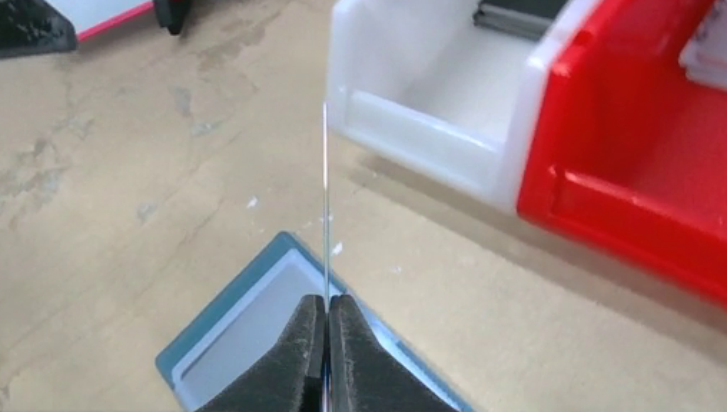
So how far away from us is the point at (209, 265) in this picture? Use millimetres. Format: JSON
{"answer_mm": 364}
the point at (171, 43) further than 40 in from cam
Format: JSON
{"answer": false}
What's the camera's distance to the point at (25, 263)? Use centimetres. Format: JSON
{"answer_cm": 42.8}
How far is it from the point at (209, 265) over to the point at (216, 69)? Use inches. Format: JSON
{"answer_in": 6.5}
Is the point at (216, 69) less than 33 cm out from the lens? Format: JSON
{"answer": false}
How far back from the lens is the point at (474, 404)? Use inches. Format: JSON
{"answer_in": 10.5}
